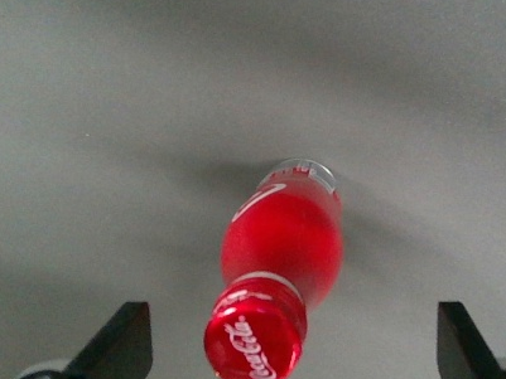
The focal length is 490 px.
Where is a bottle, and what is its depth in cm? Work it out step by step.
Location: (283, 249)
Edge pixels: (221, 263), (332, 285)
Apparent size = √((332 - 221)² + (285 - 263)²) = 113 px
Physical size ≈ 4.3 cm
Depth = focal length × physical size / apparent size = 490 × 4.3 / 113 = 18.6 cm
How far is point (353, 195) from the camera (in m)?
0.31
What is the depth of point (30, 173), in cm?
30.9
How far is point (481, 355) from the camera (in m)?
0.11
